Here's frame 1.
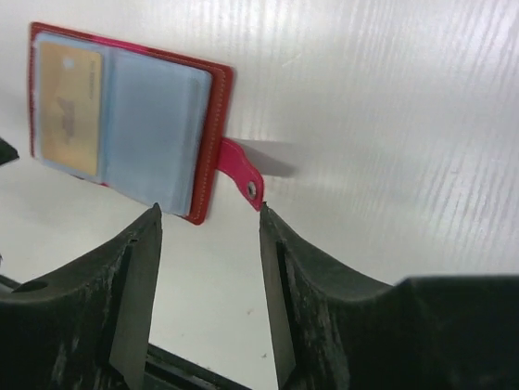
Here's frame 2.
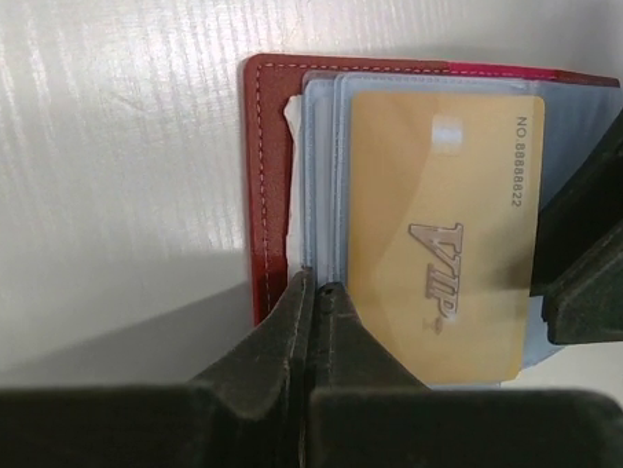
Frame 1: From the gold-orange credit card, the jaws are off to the right as seen in the photo.
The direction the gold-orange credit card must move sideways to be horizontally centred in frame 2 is left.
